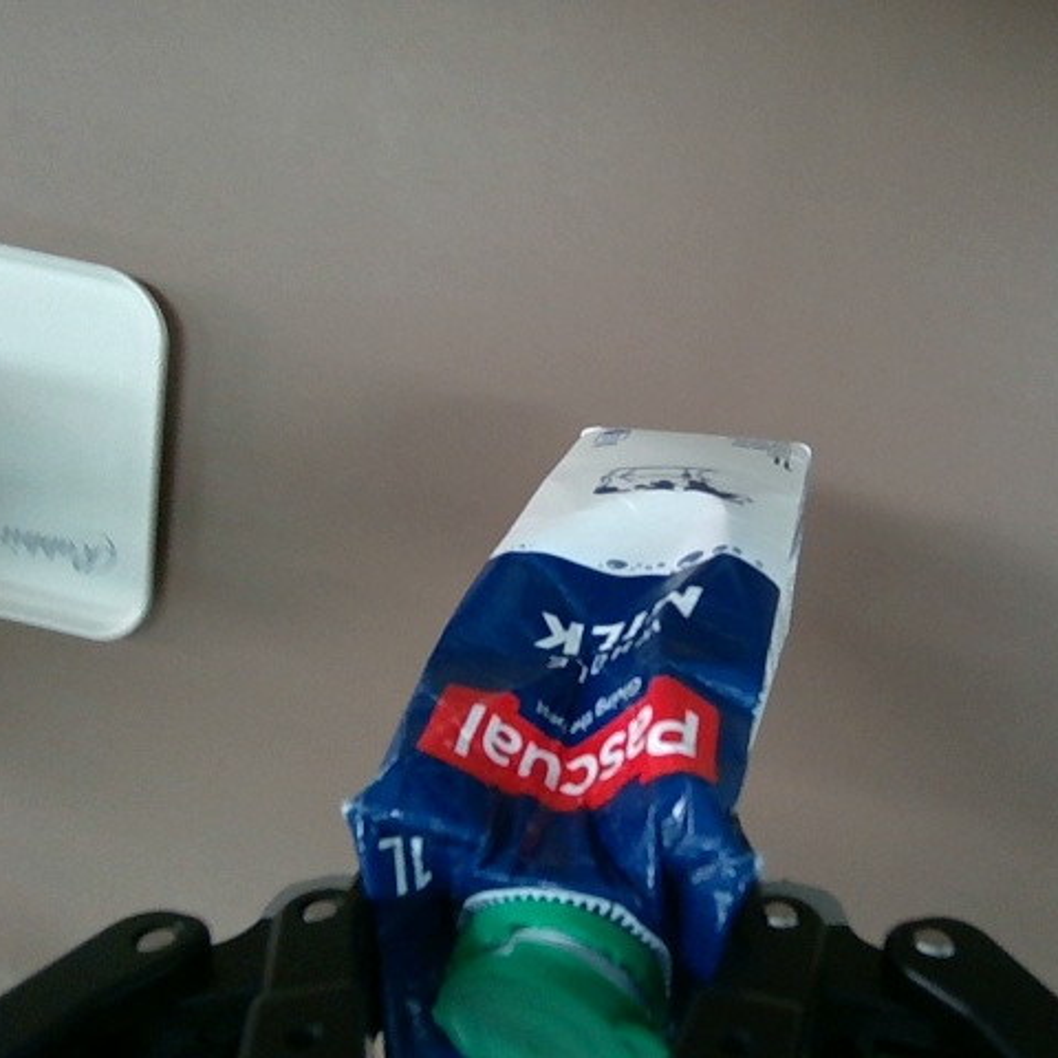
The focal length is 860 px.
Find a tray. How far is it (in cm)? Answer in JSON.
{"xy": [31, 463], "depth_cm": 50.3}
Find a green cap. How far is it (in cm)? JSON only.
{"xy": [556, 984], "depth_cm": 10.2}
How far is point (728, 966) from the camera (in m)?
0.103
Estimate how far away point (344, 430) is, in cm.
48.3
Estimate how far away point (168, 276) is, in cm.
47.3
